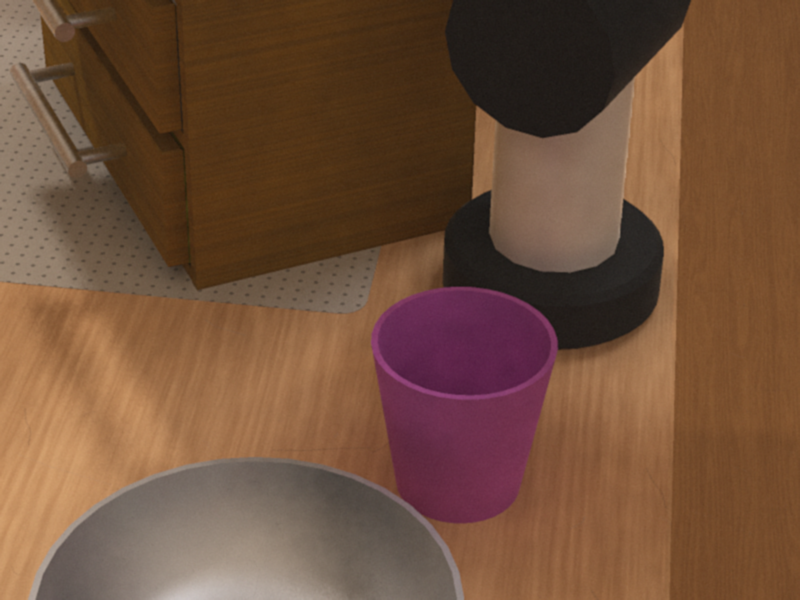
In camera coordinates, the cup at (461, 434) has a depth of 87.2 cm.
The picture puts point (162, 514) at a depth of 87.2 cm.
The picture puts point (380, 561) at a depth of 86.2 cm.
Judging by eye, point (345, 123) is 104.2 cm from the camera.
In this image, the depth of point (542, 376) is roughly 87.0 cm.
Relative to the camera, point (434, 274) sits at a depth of 107.9 cm.
